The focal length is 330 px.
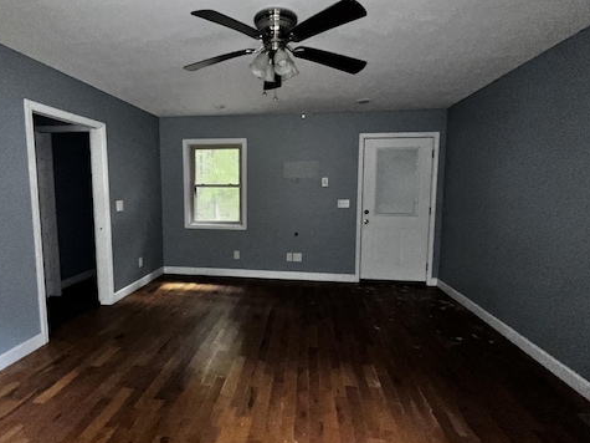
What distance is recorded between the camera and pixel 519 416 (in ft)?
7.05

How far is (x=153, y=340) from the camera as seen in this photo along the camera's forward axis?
2832 mm

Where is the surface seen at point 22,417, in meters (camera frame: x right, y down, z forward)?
(-1.64, 1.18, 1.80)

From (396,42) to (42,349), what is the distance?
377 cm

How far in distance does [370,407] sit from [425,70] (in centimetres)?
280

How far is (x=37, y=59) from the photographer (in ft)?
8.07

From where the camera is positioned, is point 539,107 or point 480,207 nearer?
point 539,107

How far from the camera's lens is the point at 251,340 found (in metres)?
2.94

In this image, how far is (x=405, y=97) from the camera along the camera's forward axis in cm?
399

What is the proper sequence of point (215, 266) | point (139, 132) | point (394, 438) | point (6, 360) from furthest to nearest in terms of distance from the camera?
point (215, 266), point (139, 132), point (6, 360), point (394, 438)

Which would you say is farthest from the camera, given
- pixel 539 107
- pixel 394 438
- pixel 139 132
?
pixel 139 132

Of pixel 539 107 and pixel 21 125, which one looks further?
pixel 539 107

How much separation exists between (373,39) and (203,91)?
192 cm

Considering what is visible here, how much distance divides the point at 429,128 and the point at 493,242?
1.87m

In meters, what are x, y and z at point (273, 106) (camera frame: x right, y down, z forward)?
(-0.31, -1.51, 4.26)

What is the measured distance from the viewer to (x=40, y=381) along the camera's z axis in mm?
2140

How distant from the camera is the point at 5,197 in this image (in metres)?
2.25

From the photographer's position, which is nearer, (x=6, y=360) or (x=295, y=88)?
(x=6, y=360)

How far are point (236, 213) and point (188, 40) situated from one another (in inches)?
118

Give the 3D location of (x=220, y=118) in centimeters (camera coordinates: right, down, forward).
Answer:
(-114, -153, 475)

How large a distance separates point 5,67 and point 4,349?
2130 mm

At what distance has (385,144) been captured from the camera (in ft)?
15.4

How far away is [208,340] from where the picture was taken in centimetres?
289
